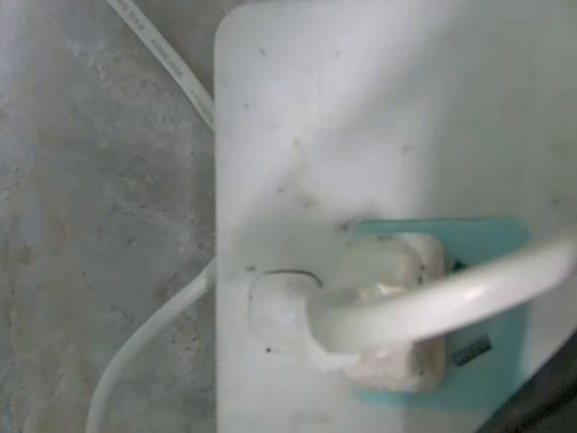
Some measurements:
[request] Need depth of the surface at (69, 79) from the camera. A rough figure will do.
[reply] ~18 cm
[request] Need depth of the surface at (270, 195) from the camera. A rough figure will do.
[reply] ~12 cm
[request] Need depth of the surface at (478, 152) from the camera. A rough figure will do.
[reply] ~10 cm
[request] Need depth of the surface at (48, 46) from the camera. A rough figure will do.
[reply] ~19 cm
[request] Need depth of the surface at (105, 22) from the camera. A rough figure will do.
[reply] ~18 cm
